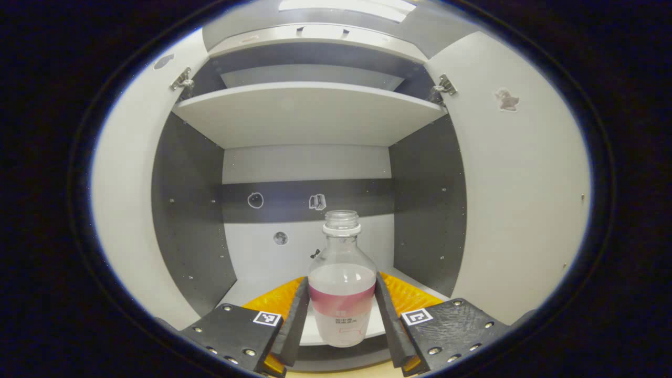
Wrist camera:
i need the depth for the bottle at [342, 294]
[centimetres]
10.8
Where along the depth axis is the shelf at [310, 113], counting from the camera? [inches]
11.0
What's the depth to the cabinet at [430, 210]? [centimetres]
33.5
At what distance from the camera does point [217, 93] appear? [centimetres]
16.9
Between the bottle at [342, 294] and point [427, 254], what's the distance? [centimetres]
32.2
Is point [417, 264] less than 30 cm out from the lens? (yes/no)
No
